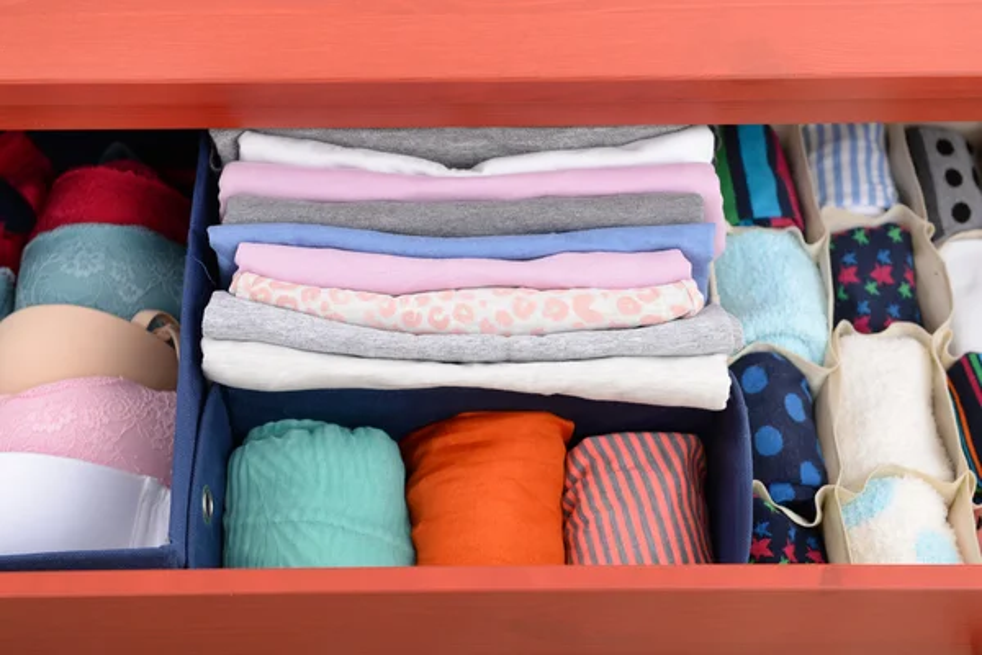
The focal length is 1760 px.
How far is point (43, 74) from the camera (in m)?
0.732
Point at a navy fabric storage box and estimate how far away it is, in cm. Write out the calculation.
Location: (427, 410)
Edge pixels: (192, 385), (747, 464)
Size in the image = sqrt((747 - 192)^2 + (464 - 385)^2) = 561 px
Actual size: about 26.4 cm
Distance from the camera = focal length * actual size / size in the image = 1760 * 26.4 / 561 = 82.8 cm
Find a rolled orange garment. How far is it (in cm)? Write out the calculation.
Location: (488, 490)
Edge pixels: (413, 523), (565, 456)
Size in the image = sqrt((565 - 413)^2 + (523 - 456)^2) = 166 px
Actual size: about 7.8 cm
Distance from the camera = focal length * actual size / size in the image = 1760 * 7.8 / 166 = 82.7 cm
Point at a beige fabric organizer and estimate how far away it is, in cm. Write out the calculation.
Location: (927, 338)
Edge pixels: (851, 560), (891, 125)
Size in the image = sqrt((891 - 851)^2 + (560 - 125)^2) = 437 px
Actual size: about 23.5 cm
Distance from the camera = focal length * actual size / size in the image = 1760 * 23.5 / 437 = 94.6 cm
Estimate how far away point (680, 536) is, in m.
0.822
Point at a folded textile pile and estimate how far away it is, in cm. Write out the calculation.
Location: (472, 264)
Edge pixels: (221, 259), (707, 269)
Size in the image = sqrt((707 - 221)^2 + (269 - 259)^2) = 486 px
Actual size: about 22.2 cm
Distance from the camera = focal length * actual size / size in the image = 1760 * 22.2 / 486 = 80.4 cm
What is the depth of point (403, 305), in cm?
79.5
